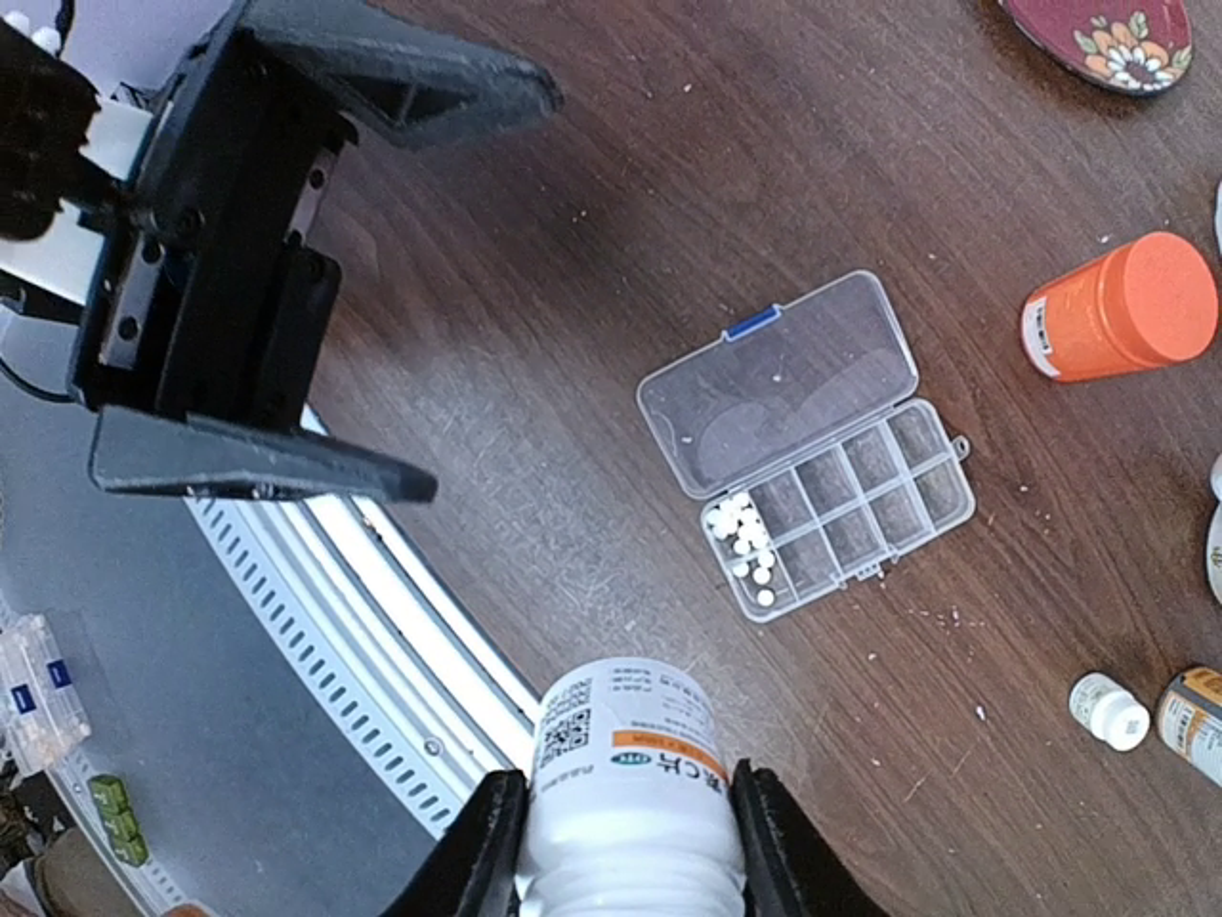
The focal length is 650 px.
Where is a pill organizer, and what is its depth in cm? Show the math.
Position in the image: (787, 421)
Opposite edges: (706, 501), (909, 398)
Span in the image = √((909 − 706)² + (501 − 398)²) = 228 px
True span ≈ 11.3 cm
Depth = focal length × true span ÷ span in the image = 650 × 11.3 ÷ 228 = 32.2 cm
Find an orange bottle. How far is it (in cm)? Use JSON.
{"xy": [1135, 310], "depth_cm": 18.7}
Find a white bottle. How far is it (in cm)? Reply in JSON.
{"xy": [631, 822], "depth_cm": 7.1}
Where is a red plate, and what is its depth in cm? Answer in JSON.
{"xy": [1104, 37], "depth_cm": 26.3}
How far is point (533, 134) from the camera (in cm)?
33.6
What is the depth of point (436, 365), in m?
0.348
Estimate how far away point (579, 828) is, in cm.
7.1
